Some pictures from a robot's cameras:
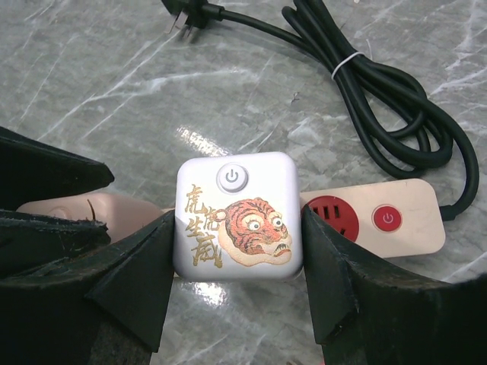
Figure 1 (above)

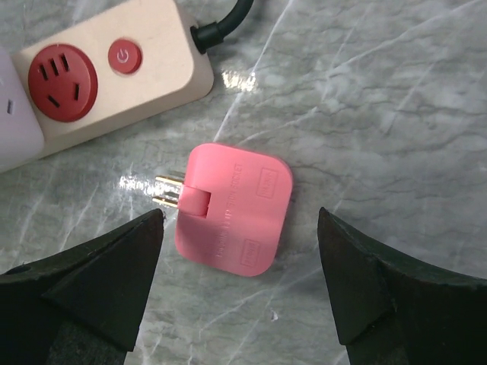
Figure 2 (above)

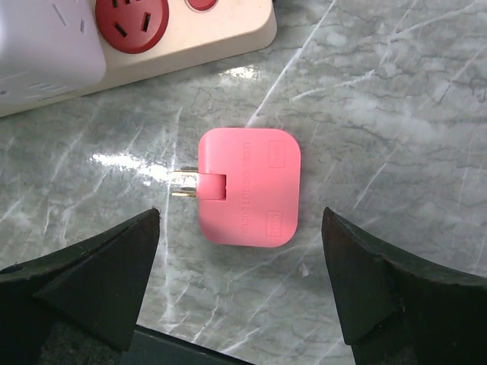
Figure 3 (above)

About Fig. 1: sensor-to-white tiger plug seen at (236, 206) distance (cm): 12.7
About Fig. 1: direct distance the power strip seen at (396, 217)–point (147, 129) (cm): 20.3
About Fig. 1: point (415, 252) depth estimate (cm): 17.3
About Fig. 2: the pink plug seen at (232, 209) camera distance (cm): 15.3
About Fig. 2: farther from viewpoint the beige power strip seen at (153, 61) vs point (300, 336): point (300, 336)
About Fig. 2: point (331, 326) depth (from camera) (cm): 17.1
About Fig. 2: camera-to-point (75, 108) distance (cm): 14.3
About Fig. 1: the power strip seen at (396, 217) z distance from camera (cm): 17.9
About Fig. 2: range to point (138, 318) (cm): 12.0
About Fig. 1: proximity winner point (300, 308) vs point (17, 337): point (17, 337)
